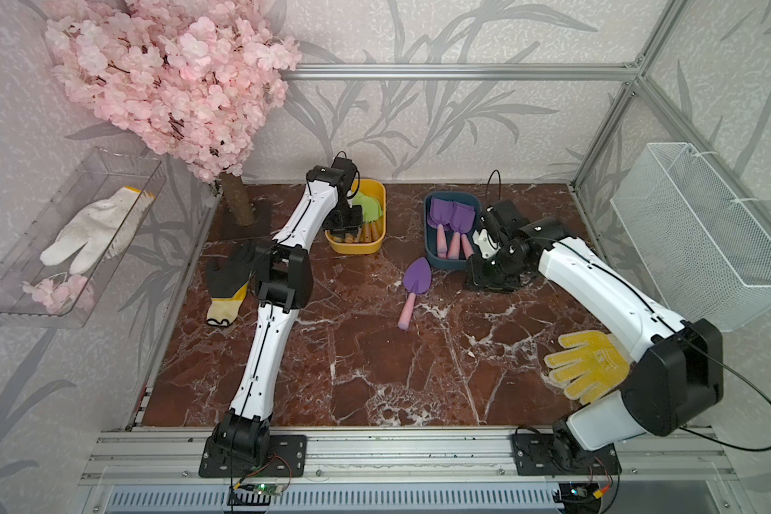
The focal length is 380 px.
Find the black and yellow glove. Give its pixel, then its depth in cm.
(222, 257), 105.7 cm
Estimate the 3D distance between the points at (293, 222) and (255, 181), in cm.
61.4
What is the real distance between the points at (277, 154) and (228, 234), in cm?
28.8
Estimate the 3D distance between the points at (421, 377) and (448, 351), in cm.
8.8
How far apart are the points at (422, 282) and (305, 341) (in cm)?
32.6
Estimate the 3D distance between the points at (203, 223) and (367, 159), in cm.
54.9
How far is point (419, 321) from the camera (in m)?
0.938
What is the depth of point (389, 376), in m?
0.844
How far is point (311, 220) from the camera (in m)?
0.733
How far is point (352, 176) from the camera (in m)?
0.936
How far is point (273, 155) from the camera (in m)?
1.191
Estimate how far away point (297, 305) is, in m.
0.696
